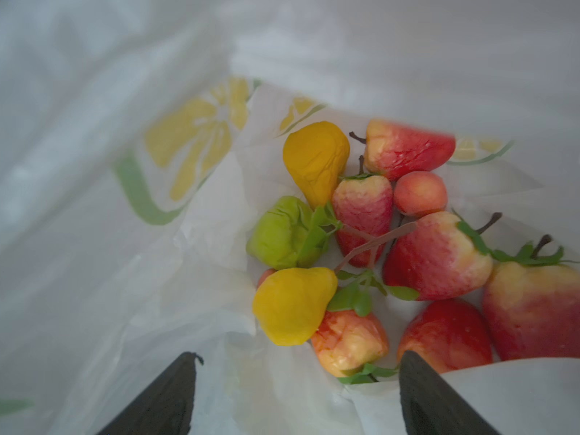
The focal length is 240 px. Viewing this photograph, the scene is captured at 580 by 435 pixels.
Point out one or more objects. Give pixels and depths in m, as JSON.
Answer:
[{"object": "lime-green pear", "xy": [277, 233], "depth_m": 0.208}, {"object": "yellow lemon", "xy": [293, 304], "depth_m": 0.182}, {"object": "orange pear", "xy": [315, 157], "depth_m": 0.213}, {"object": "fake fruits", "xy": [431, 257], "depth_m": 0.181}]

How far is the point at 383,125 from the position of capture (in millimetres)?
213

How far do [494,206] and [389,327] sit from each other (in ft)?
0.409

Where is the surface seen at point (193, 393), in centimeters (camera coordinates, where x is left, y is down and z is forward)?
(3.5, 6.0, 8.6)

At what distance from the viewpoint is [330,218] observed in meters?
0.212

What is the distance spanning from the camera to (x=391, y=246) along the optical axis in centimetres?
21.4

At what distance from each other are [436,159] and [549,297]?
11.3 cm

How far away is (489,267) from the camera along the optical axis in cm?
17.3

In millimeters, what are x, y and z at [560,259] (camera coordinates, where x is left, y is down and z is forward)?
(-183, 27, 175)

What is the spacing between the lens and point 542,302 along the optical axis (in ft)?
0.510

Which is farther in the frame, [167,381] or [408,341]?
[408,341]

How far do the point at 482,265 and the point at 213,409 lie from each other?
9.49 inches

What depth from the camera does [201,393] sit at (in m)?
0.216

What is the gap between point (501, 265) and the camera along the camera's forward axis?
178 millimetres

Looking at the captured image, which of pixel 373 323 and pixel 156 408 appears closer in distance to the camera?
pixel 156 408

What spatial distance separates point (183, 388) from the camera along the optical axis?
0.261 ft

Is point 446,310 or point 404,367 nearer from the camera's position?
point 404,367

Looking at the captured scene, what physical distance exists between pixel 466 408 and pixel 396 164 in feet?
0.594
